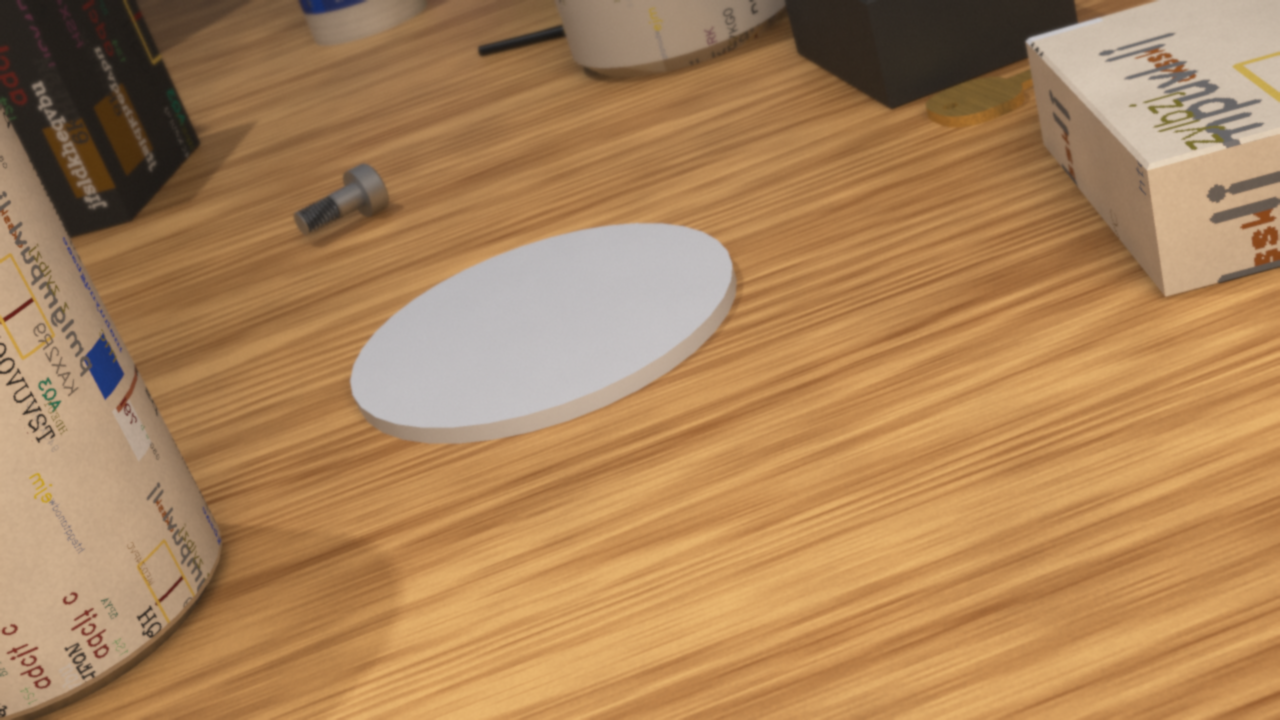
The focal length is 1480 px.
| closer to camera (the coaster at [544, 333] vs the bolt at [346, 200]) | the coaster |
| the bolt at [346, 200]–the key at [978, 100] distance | 18.5 centimetres |
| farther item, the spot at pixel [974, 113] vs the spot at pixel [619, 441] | the spot at pixel [974, 113] |
